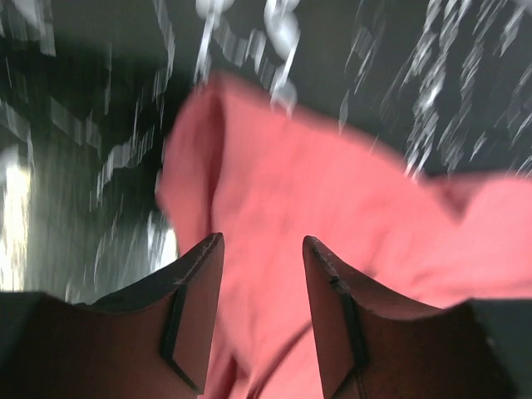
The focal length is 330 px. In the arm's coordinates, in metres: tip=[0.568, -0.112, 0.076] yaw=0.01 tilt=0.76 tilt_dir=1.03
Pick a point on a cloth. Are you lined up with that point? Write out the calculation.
Cloth: pixel (261, 176)
Spot straight below the gripper: (222, 213)
Gap right in the picture ~ 0.026 m
Gap up in the picture ~ 0.021 m
Picture right, in the arm's axes = (cos(yaw), sin(yaw)) = (cos(0.01), sin(0.01)) = (1.000, 0.010)
Picture up, in the arm's axes = (-sin(yaw), cos(yaw)) = (-0.010, 1.000)
Move = gap right * picture right + gap up * picture up = 0.026 * (1.000, 0.010) + 0.021 * (-0.010, 1.000) = (0.026, 0.021) m
Target = tip + move = (0.568, -0.112) + (0.026, 0.021) = (0.594, -0.091) m
Distance to move = sqrt(0.026**2 + 0.021**2) = 0.033 m
Lined up (within 0.02 m)? 0.033 >= 0.02, so no
